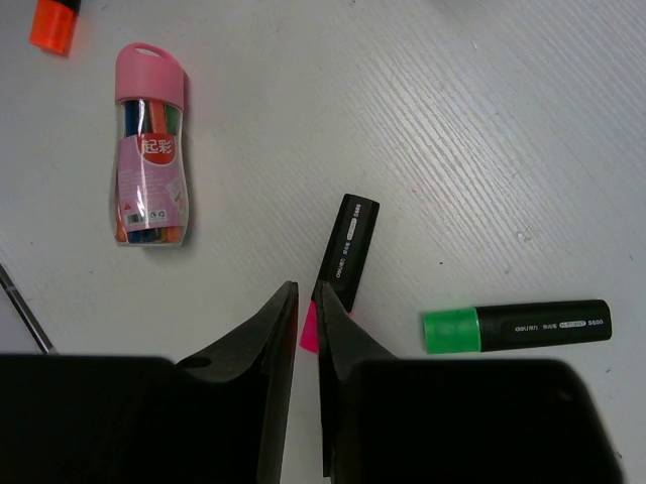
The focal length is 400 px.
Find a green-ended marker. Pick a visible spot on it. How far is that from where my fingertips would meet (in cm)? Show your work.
Where the fingertips would meet: pixel (306, 292), depth ≈ 14.9 cm
Green-ended marker: pixel (490, 328), depth ≈ 23.3 cm
Forward = object depth − fingertip depth = 23.3 − 14.9 = 8.4 cm
Right of the fingertips ≈ 10.5 cm
Down from the fingertips ≈ 3.1 cm
Straight-line distance = √(forward² + right² + down²) = √(8.4² + 10.5² + 3.1²) = 13.8 cm
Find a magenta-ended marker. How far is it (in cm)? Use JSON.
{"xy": [346, 252], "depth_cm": 25.0}
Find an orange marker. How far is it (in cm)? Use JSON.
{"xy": [55, 17], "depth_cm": 28.7}
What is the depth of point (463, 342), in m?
0.236
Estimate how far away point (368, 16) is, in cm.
25.4
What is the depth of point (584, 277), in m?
0.235
